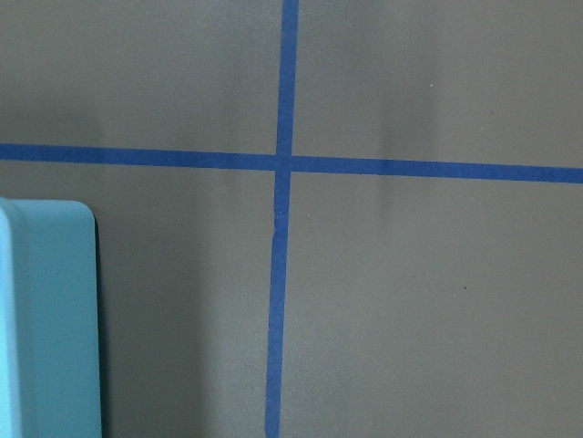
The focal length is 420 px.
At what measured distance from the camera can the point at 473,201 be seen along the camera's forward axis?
0.282 meters

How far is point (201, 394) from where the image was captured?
284 millimetres

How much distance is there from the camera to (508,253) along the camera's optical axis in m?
0.286

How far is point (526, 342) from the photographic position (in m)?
0.293

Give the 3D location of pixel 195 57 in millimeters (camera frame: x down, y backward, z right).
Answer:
(-100, -264, -60)

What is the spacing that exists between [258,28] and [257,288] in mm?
167

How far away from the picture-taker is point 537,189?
0.283 metres

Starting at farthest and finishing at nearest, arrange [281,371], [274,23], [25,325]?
[281,371] → [274,23] → [25,325]

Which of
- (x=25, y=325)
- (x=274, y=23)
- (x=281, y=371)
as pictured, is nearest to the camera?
(x=25, y=325)

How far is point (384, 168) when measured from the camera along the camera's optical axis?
0.276 m

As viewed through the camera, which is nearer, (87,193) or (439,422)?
(87,193)

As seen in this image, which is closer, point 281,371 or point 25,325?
point 25,325

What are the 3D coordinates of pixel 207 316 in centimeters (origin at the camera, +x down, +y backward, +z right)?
(6.6, -28.0, -5.6)

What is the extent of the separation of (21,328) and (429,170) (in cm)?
24.1

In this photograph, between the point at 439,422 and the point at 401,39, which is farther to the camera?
the point at 439,422

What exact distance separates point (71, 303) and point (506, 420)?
0.297 metres

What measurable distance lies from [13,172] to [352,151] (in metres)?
0.216

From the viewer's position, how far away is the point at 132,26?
10.23 inches

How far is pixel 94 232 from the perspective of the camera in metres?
0.263

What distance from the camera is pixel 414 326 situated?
0.288 meters

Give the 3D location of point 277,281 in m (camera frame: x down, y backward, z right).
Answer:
(0.043, -0.280, -0.010)

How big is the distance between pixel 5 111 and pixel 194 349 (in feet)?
0.632

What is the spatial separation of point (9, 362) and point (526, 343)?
1.005 ft
